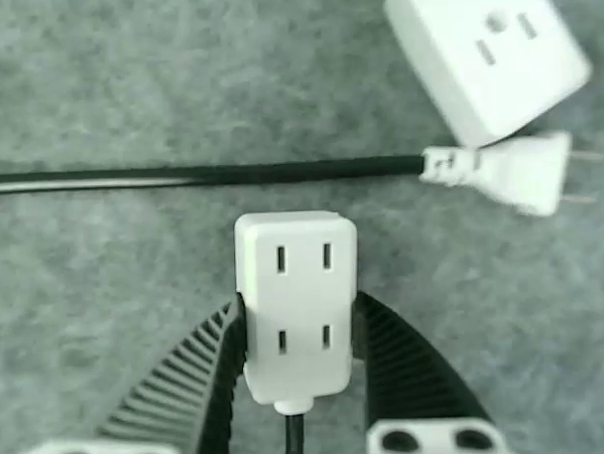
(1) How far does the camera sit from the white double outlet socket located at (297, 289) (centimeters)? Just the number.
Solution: 11.0
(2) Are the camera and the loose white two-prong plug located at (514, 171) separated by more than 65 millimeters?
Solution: Yes.
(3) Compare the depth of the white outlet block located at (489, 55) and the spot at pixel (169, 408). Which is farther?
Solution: white outlet block located at (489, 55)
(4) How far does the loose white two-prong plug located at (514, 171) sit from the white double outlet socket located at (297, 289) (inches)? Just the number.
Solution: 2.8
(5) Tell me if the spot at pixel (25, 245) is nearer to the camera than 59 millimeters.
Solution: No.
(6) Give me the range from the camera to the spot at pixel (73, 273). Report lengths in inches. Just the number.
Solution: 5.0
